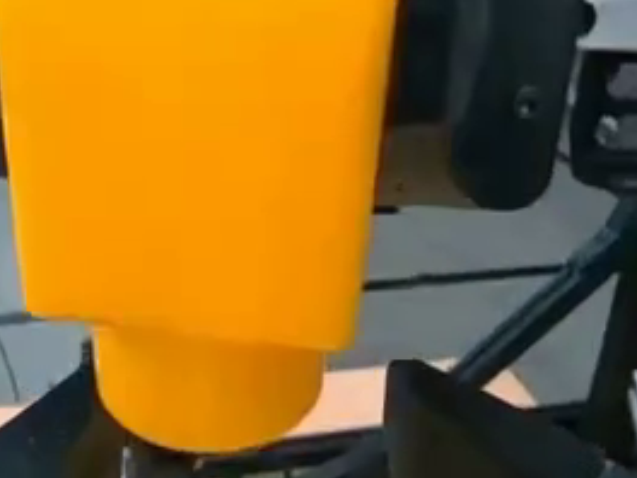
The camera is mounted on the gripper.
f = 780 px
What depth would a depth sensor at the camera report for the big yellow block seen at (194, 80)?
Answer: Approx. 64 mm.
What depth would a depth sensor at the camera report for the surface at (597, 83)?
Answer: Approx. 154 mm.
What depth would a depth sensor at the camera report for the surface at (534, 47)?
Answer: Approx. 126 mm.
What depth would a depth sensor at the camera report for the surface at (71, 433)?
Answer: Approx. 76 mm.
